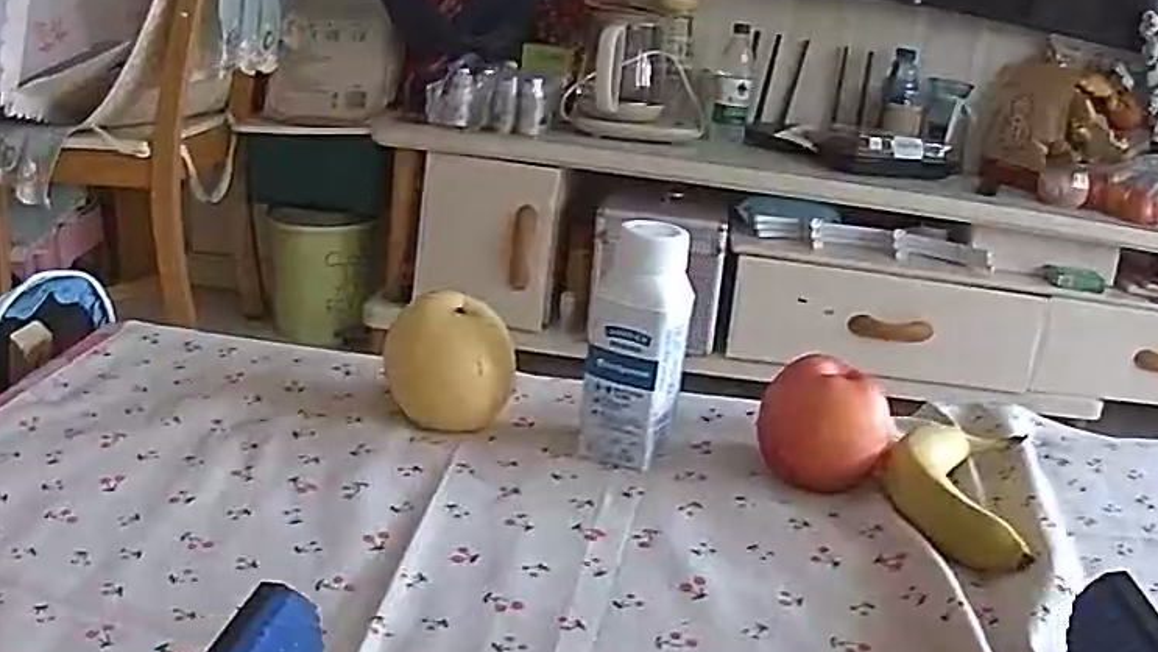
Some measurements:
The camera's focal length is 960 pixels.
Question: If the apple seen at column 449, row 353 were slid straight toward the white bottle seen at column 639, row 311, would it move left or right across the image?
(A) left (B) right
Answer: B

Question: For someone opposite the camera, to bring the apple closer to the banana, should I say move it to your right or left?
(A) right (B) left
Answer: B

Question: After turning this image 90 degrees to the left, is the banana in the top or bottom half?
(A) bottom (B) top
Answer: B

